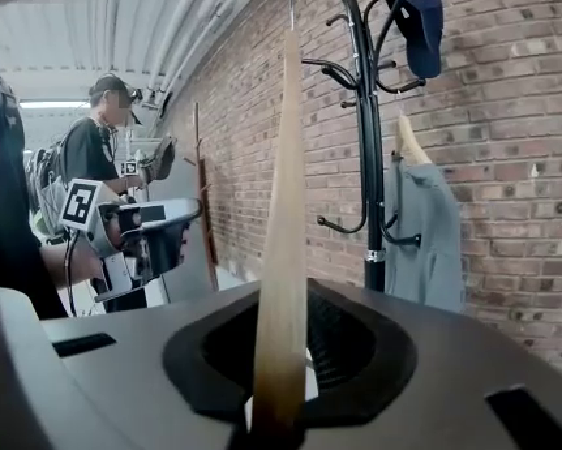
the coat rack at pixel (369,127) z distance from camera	36.0 cm
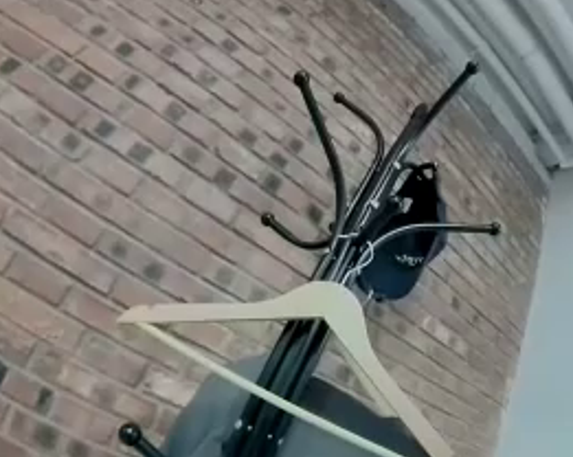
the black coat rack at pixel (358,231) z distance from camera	45.6 cm
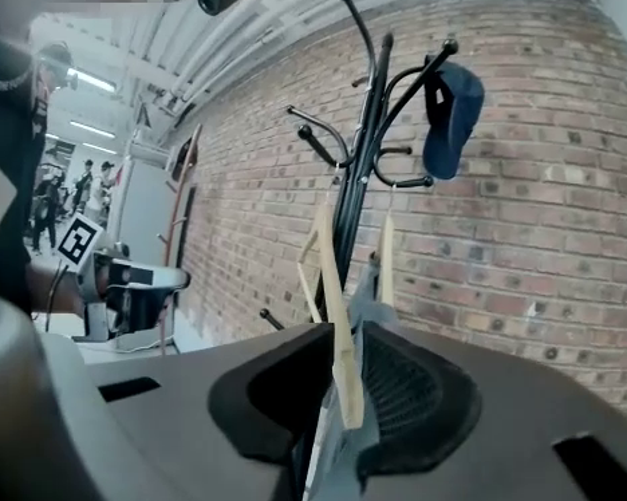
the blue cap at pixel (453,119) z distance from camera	25.0 cm
